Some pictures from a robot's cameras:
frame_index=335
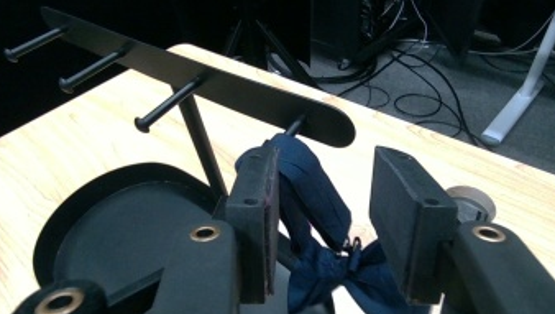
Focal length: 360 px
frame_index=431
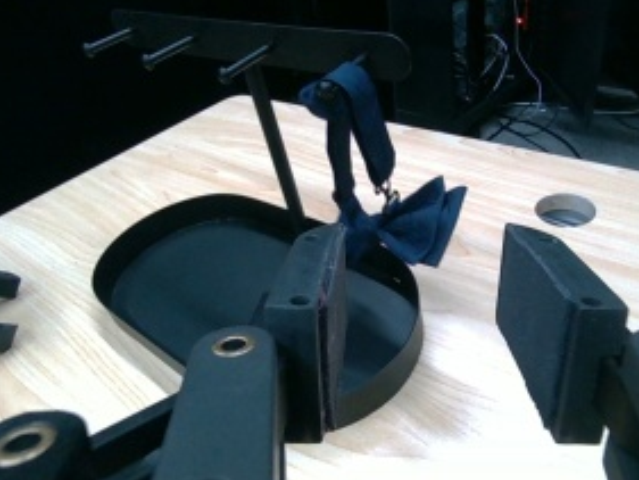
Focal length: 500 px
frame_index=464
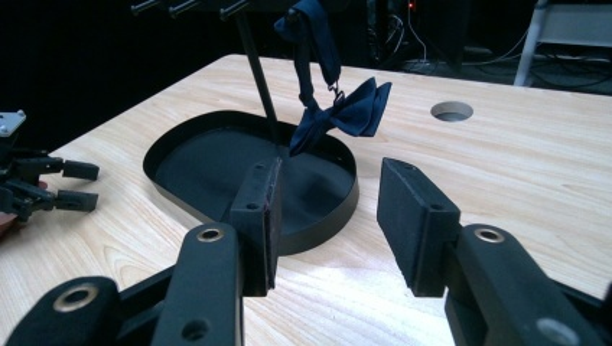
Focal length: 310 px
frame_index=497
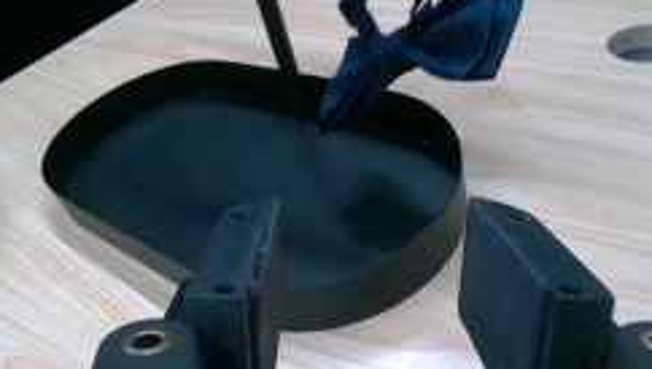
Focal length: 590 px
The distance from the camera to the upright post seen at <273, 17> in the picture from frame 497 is 13.5 in.
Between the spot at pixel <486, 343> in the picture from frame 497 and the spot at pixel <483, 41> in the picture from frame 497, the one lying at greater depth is the spot at pixel <483, 41> in the picture from frame 497.
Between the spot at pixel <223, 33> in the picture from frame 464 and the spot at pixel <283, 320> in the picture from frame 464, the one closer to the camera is the spot at pixel <283, 320> in the picture from frame 464.
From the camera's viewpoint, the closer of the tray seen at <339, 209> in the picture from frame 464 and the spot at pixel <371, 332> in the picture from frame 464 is the spot at pixel <371, 332> in the picture from frame 464.
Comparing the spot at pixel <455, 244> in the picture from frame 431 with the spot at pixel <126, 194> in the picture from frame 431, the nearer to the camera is the spot at pixel <455, 244> in the picture from frame 431.
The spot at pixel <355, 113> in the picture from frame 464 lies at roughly 10.2 in from the camera.
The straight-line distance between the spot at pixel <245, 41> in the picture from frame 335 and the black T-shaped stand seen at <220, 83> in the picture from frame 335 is 55.8 in.
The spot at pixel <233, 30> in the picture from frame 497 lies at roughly 21.9 in from the camera.
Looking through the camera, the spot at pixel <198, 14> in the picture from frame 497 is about 24.1 in away.
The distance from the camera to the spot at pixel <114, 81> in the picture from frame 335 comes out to 23.2 in.
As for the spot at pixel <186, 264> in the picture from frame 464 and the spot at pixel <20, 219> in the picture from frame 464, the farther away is the spot at pixel <20, 219> in the picture from frame 464.
